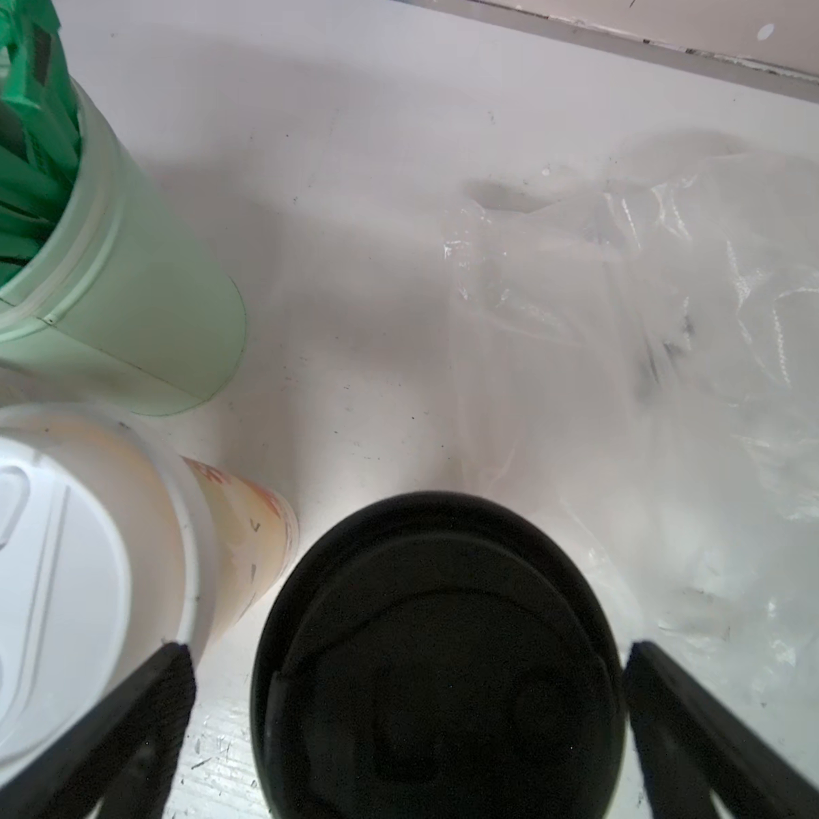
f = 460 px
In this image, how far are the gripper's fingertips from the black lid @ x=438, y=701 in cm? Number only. 1
